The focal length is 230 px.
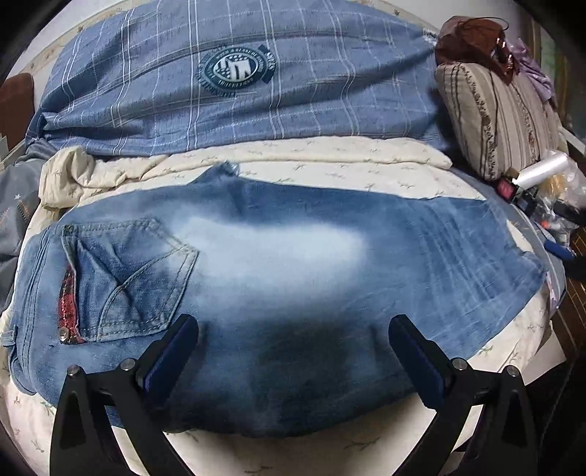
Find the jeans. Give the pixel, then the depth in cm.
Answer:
[293, 293], 14.5 cm

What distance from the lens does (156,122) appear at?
313 millimetres

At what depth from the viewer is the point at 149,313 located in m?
0.12

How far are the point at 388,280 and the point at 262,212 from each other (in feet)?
0.40

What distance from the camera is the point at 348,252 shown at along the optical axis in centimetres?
17.4

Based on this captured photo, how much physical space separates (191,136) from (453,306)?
44.0cm

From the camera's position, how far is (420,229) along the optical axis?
187 millimetres

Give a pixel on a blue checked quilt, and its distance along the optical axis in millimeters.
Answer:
(238, 92), 337 millimeters

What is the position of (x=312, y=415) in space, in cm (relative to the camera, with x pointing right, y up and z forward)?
(1.0, -8.2, 9.1)

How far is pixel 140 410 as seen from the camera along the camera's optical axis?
0.135ft

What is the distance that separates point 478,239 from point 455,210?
0.154ft

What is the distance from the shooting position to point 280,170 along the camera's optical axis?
0.29m

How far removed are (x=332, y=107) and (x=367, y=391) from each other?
465 millimetres

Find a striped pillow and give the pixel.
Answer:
[498,121]

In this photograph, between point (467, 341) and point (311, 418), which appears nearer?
point (311, 418)

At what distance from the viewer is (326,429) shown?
0.09 meters

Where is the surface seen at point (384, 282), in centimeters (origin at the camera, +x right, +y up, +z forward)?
(6.8, -2.3, 15.4)

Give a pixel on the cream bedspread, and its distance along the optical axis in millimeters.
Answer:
(330, 172), 290 millimeters

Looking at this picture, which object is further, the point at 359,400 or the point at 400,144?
the point at 400,144

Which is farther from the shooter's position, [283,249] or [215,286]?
[283,249]

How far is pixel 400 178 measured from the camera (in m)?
0.29
